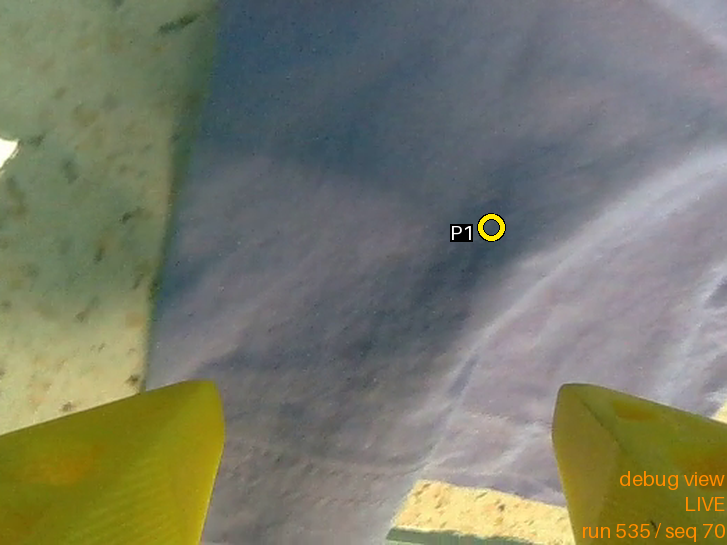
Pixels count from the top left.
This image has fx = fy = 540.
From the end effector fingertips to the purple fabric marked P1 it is five centimetres.
